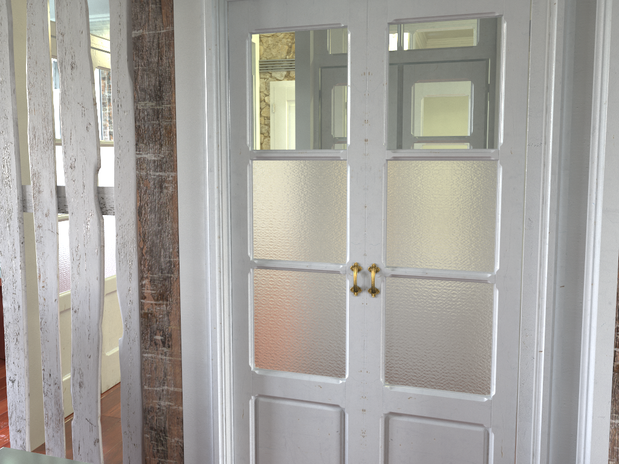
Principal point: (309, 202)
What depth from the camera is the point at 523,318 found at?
1.76 meters

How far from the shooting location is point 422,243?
1.85 meters

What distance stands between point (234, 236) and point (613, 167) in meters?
1.28

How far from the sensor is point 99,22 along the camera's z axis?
10.9ft

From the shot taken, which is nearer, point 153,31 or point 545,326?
point 545,326

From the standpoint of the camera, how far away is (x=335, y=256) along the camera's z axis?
195 centimetres

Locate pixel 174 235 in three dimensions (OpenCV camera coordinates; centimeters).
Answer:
(-52, 13, 206)

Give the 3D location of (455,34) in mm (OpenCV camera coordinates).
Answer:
(481, -554, 1764)

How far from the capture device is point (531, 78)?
66.4 inches

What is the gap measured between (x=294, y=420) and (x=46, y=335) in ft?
3.78

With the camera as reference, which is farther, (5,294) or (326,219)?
(5,294)

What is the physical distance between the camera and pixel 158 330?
83.3 inches

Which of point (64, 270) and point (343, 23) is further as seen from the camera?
point (64, 270)

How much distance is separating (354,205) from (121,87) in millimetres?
1039

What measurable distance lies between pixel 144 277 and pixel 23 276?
0.65 meters

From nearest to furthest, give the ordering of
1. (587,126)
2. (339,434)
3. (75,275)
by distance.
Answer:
1. (587,126)
2. (339,434)
3. (75,275)

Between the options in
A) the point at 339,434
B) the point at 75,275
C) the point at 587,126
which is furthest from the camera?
the point at 75,275

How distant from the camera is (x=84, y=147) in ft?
7.19

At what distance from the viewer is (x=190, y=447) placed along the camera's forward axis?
2.12 metres

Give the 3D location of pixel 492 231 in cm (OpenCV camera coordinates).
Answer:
(61, 10, 179)

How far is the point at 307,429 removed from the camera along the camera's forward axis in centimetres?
203

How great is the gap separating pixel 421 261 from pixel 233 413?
0.96 meters

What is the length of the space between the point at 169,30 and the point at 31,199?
0.98 metres
